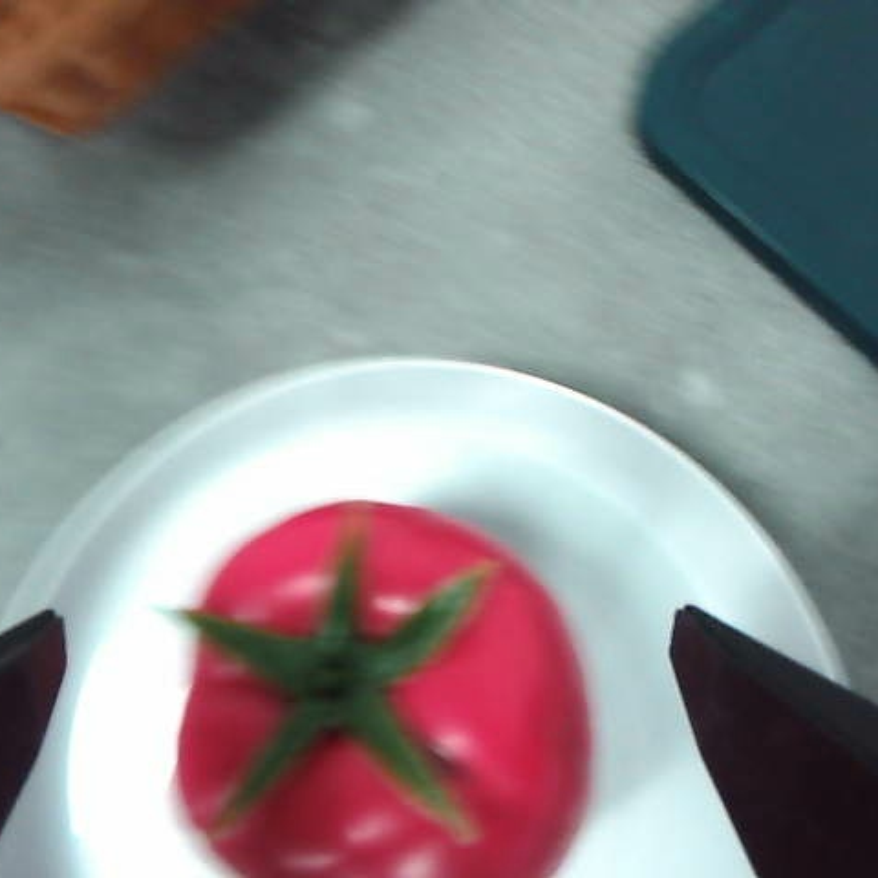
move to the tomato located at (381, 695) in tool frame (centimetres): 0.1 to the right, 1.3 down, 0.2 forward
